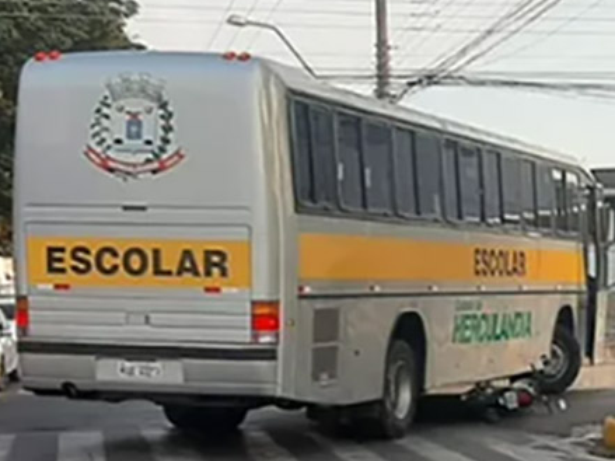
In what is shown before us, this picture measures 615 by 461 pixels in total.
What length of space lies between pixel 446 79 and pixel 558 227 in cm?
1046

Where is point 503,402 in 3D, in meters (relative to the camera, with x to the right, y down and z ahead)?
(2.42, 2.12, 18.04)

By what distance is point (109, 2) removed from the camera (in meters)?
39.5

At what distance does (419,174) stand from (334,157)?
2.11 m

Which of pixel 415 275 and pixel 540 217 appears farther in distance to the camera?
pixel 540 217

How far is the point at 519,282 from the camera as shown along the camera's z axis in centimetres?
1841

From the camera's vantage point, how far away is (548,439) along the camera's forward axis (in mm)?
15612

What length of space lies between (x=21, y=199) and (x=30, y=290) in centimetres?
80

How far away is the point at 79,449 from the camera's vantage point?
1367 cm

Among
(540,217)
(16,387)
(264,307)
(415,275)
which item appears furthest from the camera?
(16,387)

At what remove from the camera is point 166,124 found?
1247 centimetres

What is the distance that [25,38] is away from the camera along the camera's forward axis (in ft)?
119

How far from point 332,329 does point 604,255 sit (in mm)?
10015

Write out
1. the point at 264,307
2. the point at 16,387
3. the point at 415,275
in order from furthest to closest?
1. the point at 16,387
2. the point at 415,275
3. the point at 264,307

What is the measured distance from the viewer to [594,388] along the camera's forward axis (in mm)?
21907

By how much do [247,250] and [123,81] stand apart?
1804 millimetres

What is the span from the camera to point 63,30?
37134 millimetres

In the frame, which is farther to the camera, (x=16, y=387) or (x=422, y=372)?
(x=16, y=387)

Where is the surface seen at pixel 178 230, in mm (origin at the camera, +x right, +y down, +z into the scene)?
(-1095, 0, 12475)

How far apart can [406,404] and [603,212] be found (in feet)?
26.8

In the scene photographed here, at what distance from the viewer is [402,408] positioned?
1515cm

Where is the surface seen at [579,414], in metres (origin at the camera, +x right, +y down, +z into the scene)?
(3.41, 2.30, 18.37)
